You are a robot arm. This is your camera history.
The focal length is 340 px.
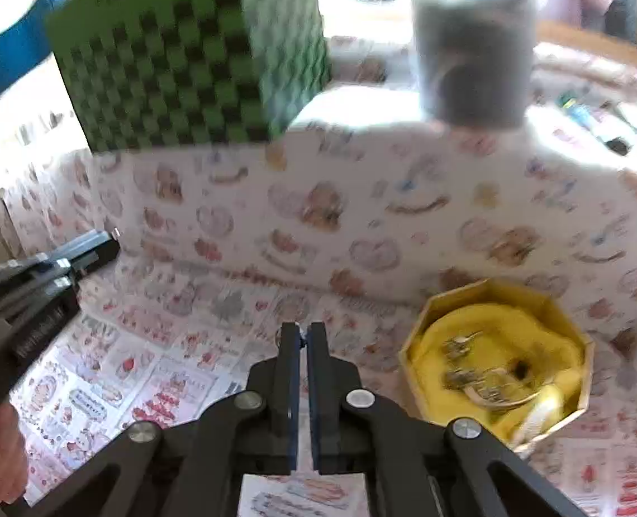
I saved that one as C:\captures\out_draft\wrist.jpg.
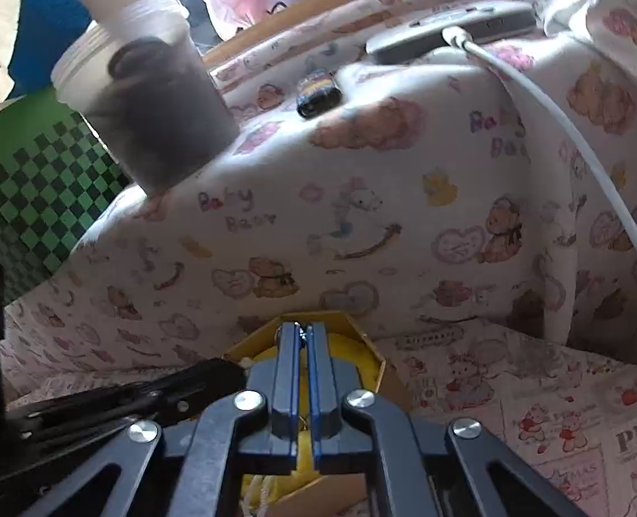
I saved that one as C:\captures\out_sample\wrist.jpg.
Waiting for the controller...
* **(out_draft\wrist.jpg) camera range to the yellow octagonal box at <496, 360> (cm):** 19.6
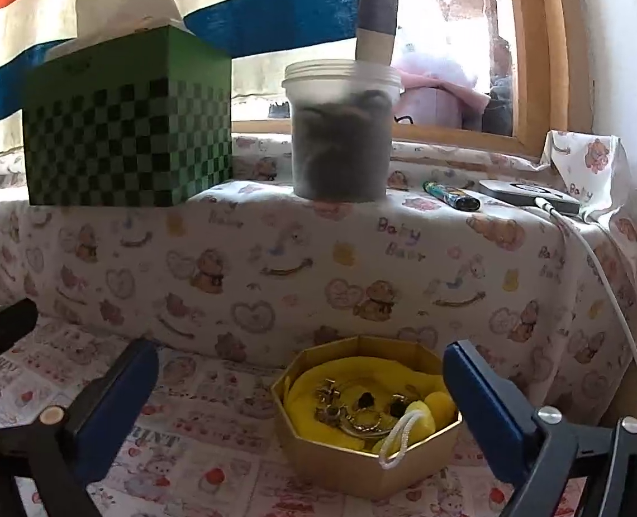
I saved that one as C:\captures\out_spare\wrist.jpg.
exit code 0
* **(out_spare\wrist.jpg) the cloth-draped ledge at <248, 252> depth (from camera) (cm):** 25.2
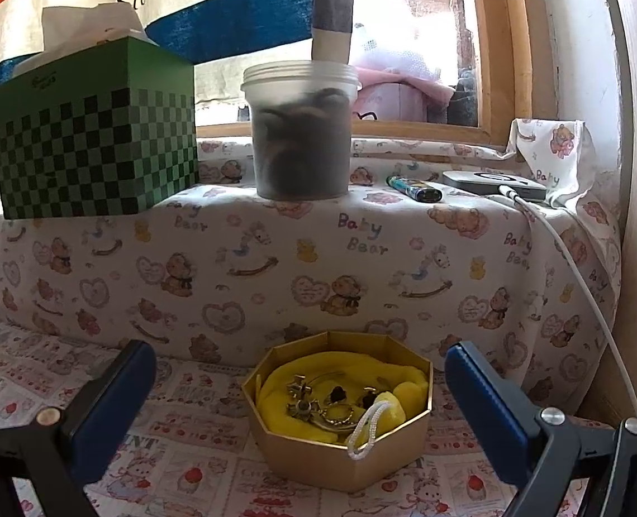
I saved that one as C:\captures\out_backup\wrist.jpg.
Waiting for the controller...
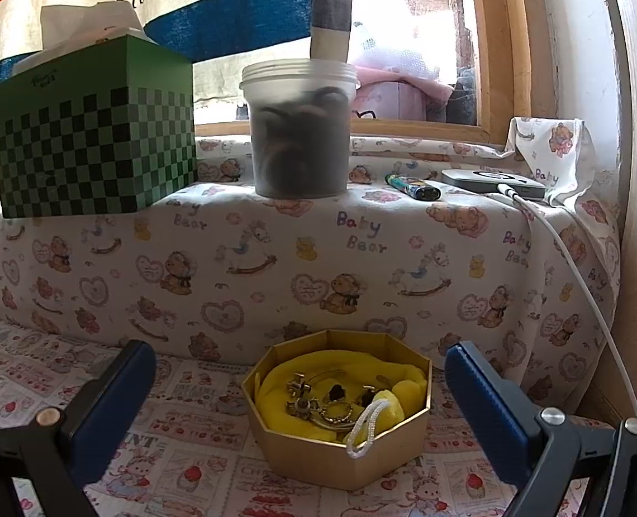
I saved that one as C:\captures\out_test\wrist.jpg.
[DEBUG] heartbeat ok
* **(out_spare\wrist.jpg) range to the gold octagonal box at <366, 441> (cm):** 18.9
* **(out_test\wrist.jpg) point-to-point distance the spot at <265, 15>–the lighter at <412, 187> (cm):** 19.1
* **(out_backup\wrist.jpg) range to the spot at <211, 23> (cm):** 25.0
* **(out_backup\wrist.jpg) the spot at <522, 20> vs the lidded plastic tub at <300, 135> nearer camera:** lidded plastic tub at <300, 135>
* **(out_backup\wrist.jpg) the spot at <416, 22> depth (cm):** 36.5
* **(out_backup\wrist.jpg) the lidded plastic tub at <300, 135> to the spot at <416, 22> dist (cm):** 29.6
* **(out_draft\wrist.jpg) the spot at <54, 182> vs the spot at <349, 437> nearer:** spot at <349, 437>
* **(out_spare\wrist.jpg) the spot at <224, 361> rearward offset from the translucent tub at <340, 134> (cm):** 4.9
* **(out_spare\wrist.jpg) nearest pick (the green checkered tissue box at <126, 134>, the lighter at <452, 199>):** green checkered tissue box
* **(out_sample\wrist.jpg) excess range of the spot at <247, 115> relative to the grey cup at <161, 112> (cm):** 7.0
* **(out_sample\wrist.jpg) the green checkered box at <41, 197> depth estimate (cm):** 19.4
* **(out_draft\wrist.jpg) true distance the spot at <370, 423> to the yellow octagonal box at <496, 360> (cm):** 16.3
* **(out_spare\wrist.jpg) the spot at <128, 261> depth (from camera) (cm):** 26.8
